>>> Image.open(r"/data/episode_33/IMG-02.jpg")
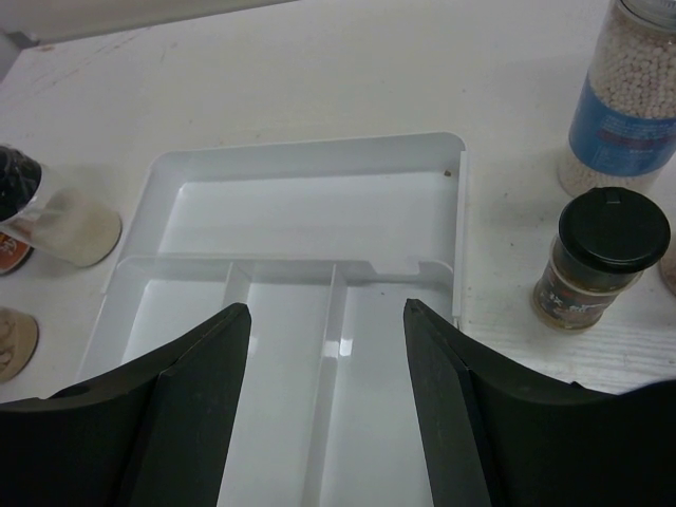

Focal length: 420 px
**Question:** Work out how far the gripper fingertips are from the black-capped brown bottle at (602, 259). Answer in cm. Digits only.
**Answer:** 11.6

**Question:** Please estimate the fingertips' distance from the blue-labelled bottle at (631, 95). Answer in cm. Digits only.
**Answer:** 18.4

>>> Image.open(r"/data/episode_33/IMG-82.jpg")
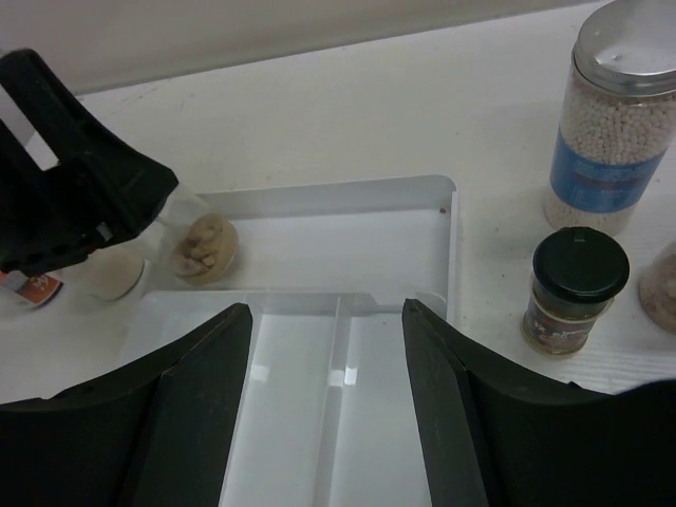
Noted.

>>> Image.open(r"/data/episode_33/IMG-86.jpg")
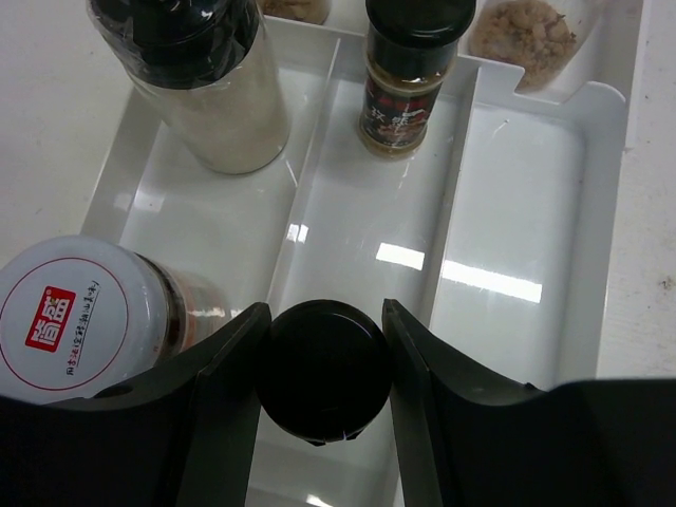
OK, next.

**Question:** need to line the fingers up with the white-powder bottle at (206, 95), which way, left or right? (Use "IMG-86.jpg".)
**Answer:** left

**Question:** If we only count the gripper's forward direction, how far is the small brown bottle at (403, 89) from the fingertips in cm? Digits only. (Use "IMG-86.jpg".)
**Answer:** 9.0

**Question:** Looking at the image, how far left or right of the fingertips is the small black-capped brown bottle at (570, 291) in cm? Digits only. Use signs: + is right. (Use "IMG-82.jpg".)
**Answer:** 11.3

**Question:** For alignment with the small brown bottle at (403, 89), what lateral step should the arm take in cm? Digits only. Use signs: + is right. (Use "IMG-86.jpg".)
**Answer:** 3.3

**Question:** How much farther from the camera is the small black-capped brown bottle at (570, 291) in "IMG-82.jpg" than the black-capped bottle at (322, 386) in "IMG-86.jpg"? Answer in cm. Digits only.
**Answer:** 7.1

